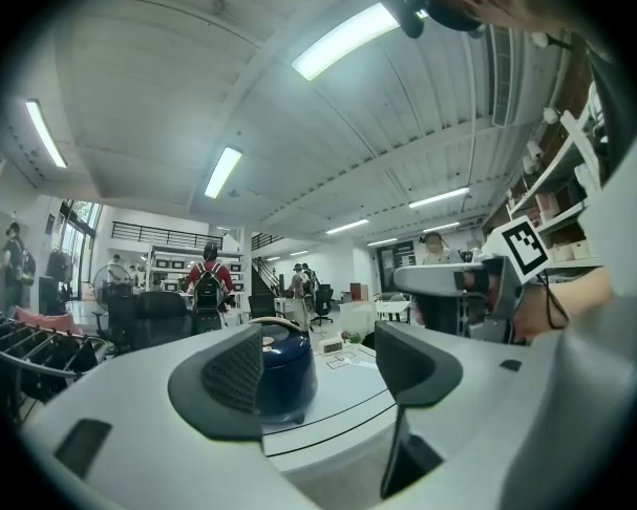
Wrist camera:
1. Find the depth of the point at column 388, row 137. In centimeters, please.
Close to 167.5 cm.
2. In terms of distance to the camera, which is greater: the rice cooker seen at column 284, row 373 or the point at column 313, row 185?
It's the point at column 313, row 185.
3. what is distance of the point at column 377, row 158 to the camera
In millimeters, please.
Roughly 2053 mm.
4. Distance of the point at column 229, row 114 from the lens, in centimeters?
It's 104.7 cm away.
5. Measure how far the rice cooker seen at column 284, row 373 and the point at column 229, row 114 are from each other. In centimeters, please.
Straight line: 188.5 cm.
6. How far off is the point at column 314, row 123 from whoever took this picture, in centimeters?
Roughly 147.8 cm from the viewpoint.
